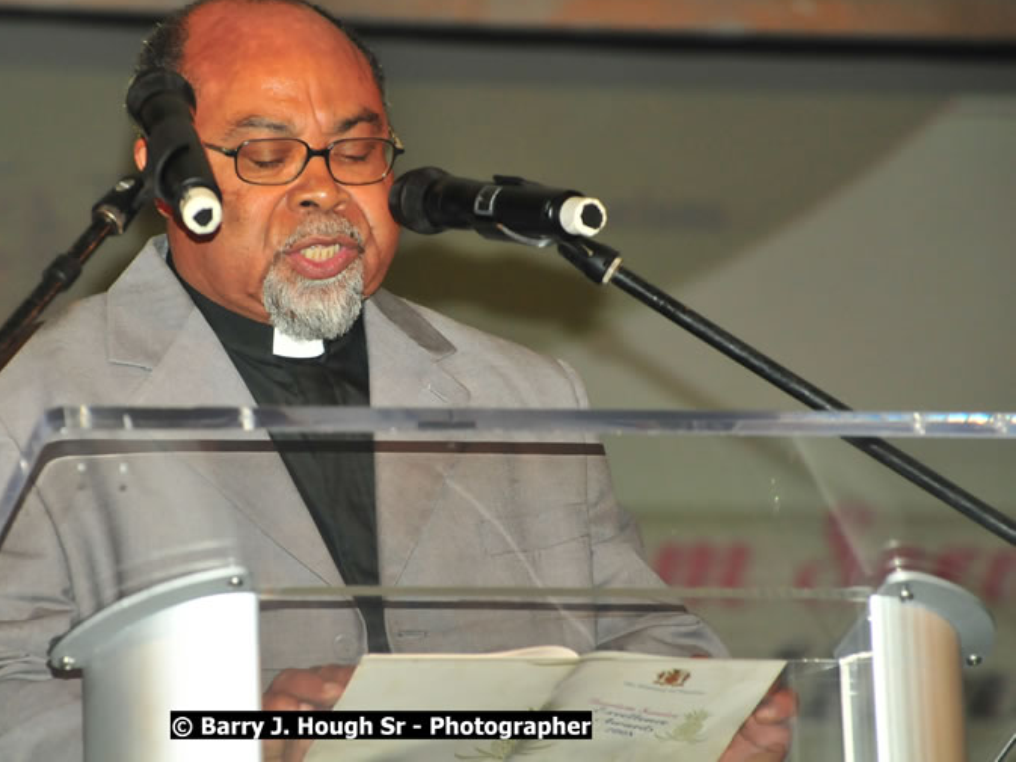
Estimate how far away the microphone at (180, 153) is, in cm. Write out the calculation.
Edge pixels: (152, 69), (196, 237)
Actual size across the view ≈ 10.7 cm
Size in the image = √((196 - 152)² + (237 - 69)²) = 174 px
Focal length ≈ 4910 px
Depth = focal length × actual size / size in the image = 4910 × 10.7 / 174 = 301.9 cm
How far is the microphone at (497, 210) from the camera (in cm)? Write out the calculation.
Edge pixels: (389, 197), (607, 216)
Actual size across the view ≈ 13.9 cm
Size in the image = √((607 - 389)² + (216 - 197)²) = 219 px
Depth = focal length × actual size / size in the image = 4910 × 13.9 / 219 = 311.6 cm
